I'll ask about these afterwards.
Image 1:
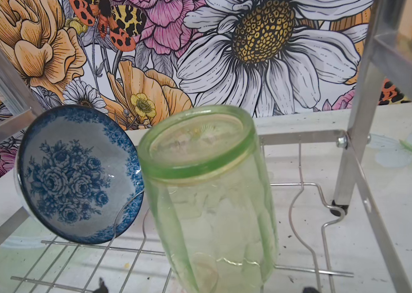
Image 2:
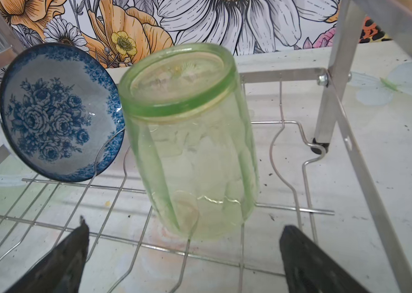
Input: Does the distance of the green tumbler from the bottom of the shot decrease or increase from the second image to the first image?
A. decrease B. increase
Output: A. decrease
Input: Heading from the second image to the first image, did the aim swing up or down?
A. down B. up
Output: B. up
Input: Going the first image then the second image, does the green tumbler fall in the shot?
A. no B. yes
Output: A. no
